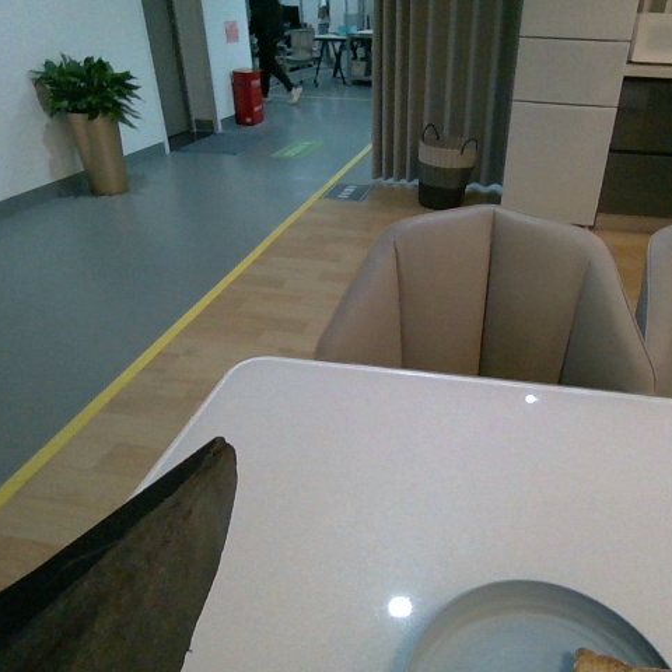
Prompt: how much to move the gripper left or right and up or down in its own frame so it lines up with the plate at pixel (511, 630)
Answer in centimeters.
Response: Right 7.1 cm, down 35.0 cm

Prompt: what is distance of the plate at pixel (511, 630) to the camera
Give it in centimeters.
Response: 44.3 cm

